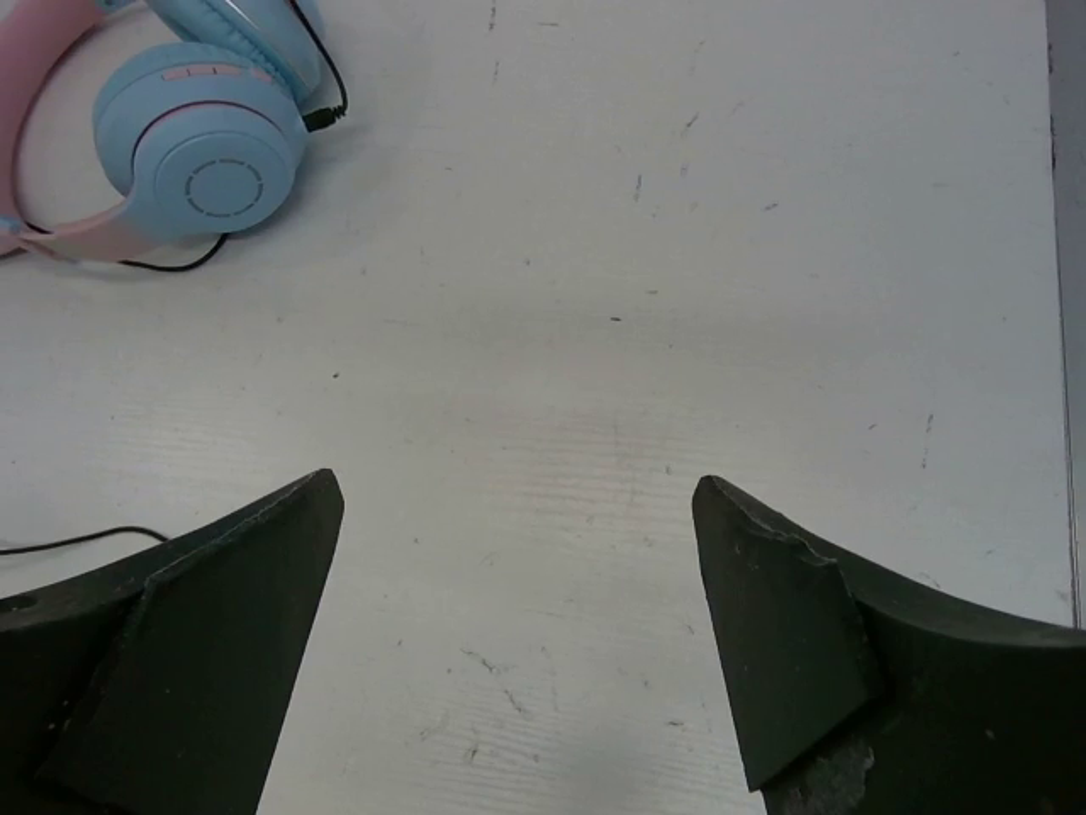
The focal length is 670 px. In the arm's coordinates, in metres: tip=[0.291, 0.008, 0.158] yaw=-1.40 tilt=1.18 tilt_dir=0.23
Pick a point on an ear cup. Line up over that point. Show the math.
Ear cup: pixel (258, 29)
Where the gripper would land: (569, 550)
Gap right in the image ≈ -0.134 m
Gap up in the image ≈ 0.223 m
Image right, in the arm's axes = (cos(yaw), sin(yaw)) = (cos(-1.40), sin(-1.40)) = (0.170, -0.985)
Image up, in the arm's axes = (-sin(yaw), cos(yaw)) = (0.985, 0.170)
Move = gap right × image right + gap up × image up = -0.134 × (0.170, -0.985) + 0.223 × (0.985, 0.170) = (0.197, 0.170) m
Target = tip + move = (0.291, 0.008) + (0.197, 0.170) = (0.488, 0.178) m
Distance to move = √(0.197² + 0.170²) = 0.260 m
Lined up before moving (within 0.02 m)? 0.260 ≥ 0.02, so no
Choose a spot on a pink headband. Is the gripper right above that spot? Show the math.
Pink headband: pixel (39, 29)
Where the gripper would land: (569, 550)
Gap right in the image ≈ -0.296 m
Gap up in the image ≈ 0.284 m
Image right, in the arm's axes = (cos(yaw), sin(yaw)) = (cos(-1.40), sin(-1.40)) = (0.170, -0.985)
Image up, in the arm's axes = (-sin(yaw), cos(yaw)) = (0.985, 0.170)
Move = gap right × image right + gap up × image up = -0.296 × (0.170, -0.985) + 0.284 × (0.985, 0.170) = (0.229, 0.340) m
Target = tip + move = (0.291, 0.008) + (0.229, 0.340) = (0.520, 0.348) m
Distance to move = √(0.229² + 0.340²) = 0.410 m
Lined up (within 0.02 m)? 0.410 ≥ 0.02, so no
